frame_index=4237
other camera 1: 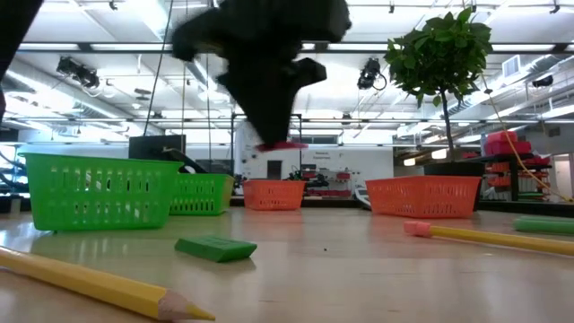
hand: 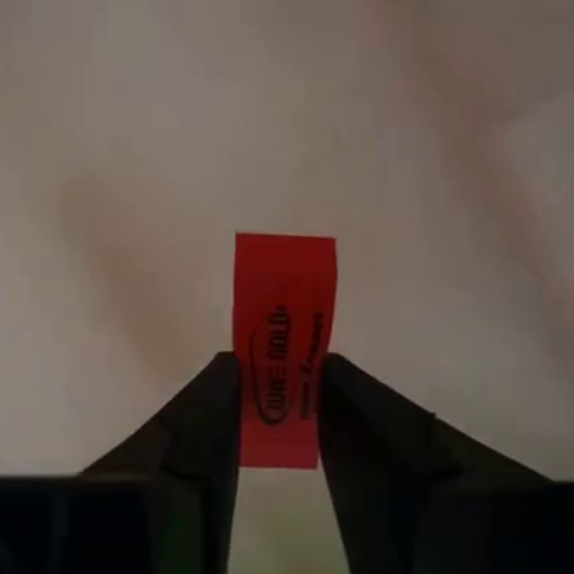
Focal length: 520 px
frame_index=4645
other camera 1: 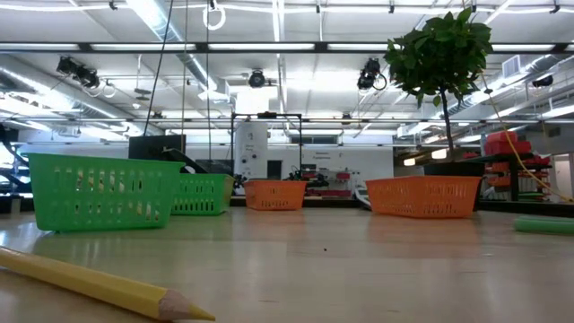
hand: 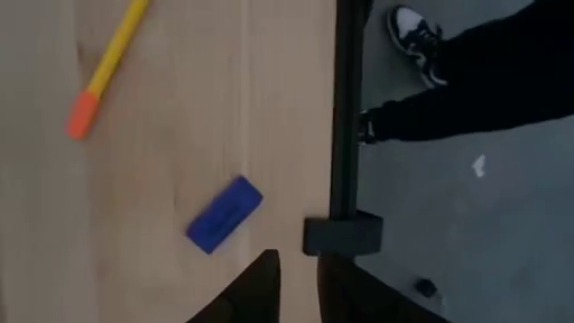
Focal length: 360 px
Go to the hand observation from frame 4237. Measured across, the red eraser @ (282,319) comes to 17 mm.
